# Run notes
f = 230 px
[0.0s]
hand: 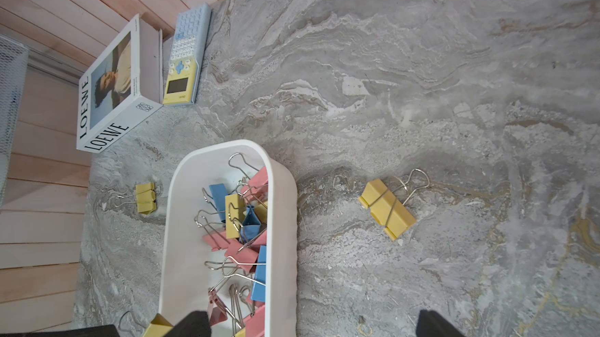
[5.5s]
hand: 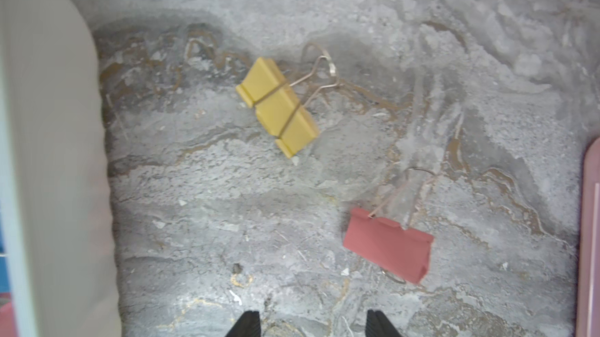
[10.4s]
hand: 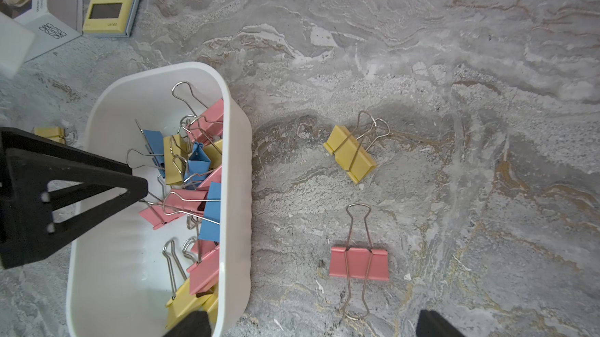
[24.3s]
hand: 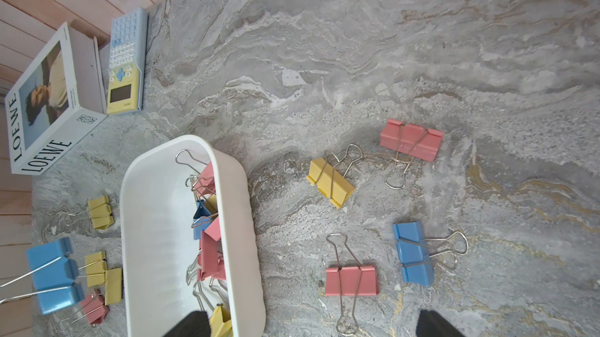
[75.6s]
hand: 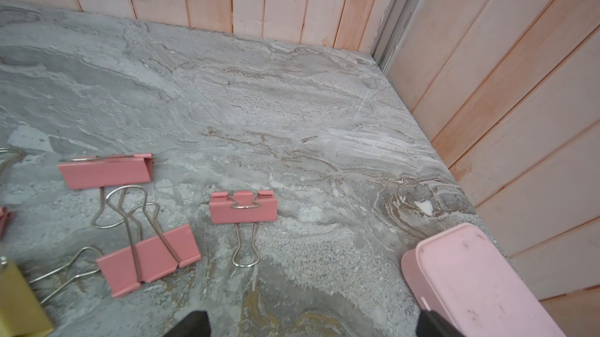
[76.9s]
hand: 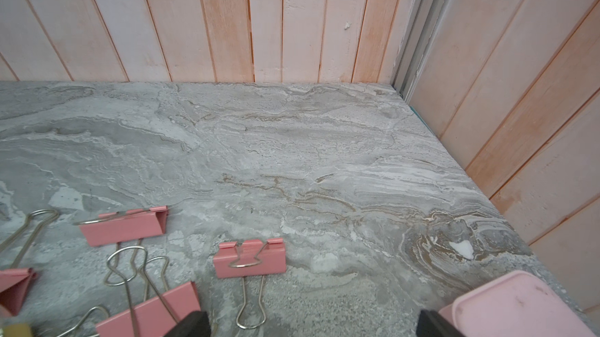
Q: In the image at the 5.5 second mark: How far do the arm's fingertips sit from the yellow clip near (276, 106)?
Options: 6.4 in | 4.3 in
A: 4.3 in
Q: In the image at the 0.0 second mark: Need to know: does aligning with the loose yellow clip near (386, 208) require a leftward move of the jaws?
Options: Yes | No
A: No
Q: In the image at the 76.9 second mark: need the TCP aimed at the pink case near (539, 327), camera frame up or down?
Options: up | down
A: down
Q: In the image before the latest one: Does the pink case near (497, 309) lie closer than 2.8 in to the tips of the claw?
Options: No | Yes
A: No
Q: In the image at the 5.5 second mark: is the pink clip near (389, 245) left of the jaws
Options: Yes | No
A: No
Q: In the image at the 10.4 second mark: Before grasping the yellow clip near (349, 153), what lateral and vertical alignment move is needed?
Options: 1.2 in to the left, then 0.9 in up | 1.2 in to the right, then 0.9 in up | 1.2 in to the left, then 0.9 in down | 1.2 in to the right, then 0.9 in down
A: 1.2 in to the right, then 0.9 in up
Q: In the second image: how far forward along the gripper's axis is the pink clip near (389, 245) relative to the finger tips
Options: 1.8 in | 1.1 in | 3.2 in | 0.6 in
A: 1.8 in
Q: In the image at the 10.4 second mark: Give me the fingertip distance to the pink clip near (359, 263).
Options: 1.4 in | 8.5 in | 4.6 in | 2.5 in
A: 4.6 in
